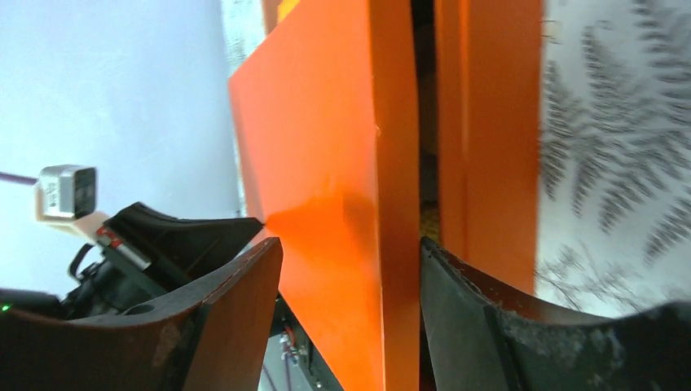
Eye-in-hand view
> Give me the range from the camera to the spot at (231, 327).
Around 87 mm
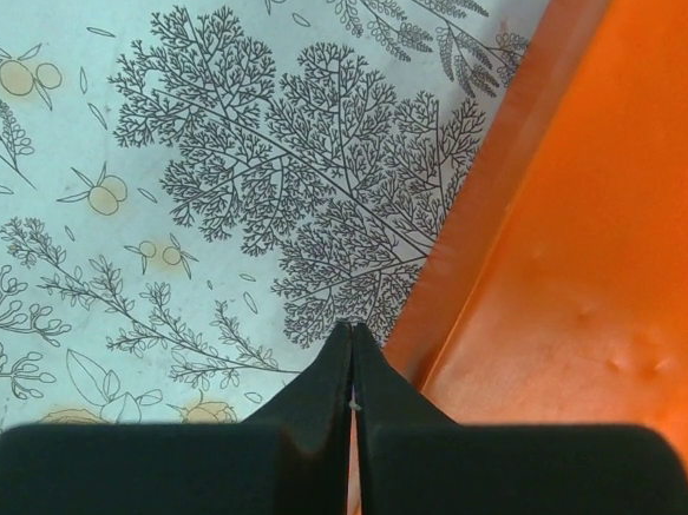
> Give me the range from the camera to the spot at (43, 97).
Around 175 mm
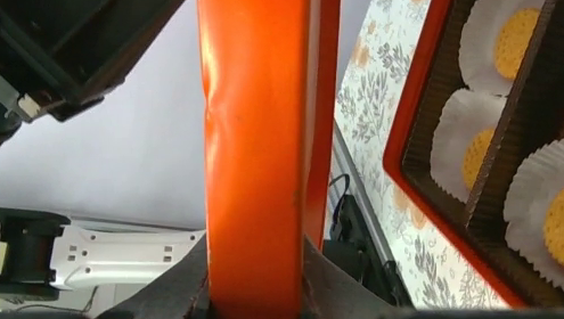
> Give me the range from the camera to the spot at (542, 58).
Around 292 mm
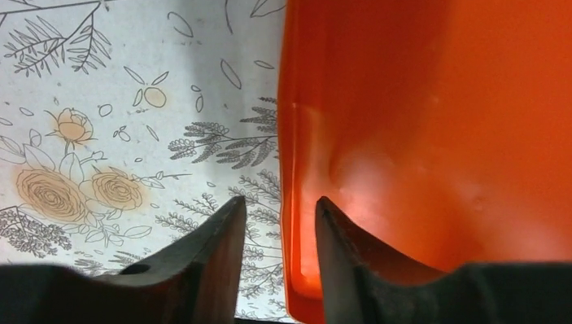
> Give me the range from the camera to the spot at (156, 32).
Around 127 mm
